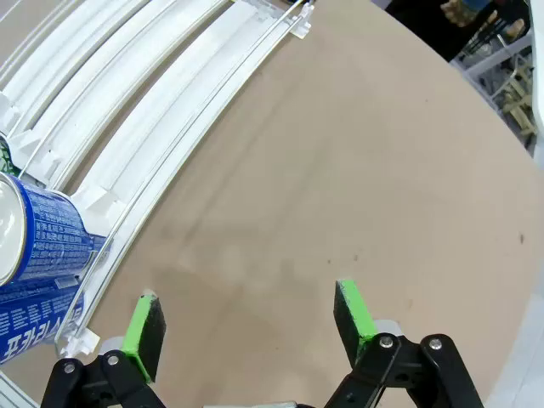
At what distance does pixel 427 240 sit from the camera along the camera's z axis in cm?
29.4

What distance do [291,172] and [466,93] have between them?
287 millimetres

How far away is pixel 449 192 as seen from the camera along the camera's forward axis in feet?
1.01

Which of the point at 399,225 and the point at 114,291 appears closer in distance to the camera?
the point at 114,291

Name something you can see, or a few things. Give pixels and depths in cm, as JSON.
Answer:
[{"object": "Pocari can", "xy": [37, 239], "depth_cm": 10.6}]

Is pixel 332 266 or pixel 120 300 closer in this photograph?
pixel 120 300

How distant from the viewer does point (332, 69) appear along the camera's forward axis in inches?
11.56

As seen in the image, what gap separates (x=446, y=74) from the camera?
1.105 feet

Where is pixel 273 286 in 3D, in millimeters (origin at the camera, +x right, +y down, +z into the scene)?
(0, 61, 253)

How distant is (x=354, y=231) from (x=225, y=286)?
124mm

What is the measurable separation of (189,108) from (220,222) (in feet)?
0.33

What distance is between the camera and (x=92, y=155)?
227 millimetres

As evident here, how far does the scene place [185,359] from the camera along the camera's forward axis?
9.01 inches

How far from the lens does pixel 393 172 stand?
294 mm

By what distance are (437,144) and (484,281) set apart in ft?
0.58

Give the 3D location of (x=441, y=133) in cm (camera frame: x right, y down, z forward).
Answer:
(19.6, -9.3, 31.8)

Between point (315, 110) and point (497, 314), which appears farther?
point (497, 314)

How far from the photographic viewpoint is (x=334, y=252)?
26.8 cm
